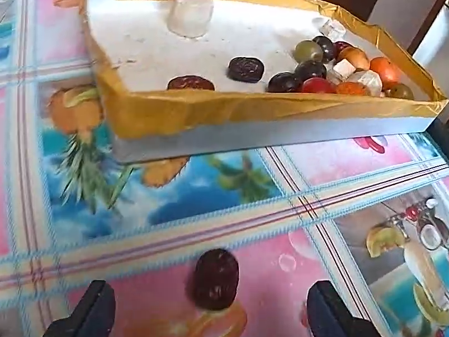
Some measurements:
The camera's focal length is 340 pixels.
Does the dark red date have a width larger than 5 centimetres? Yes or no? No.
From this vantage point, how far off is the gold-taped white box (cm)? 17.3
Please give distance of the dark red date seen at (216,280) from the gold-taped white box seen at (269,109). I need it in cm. 9.1
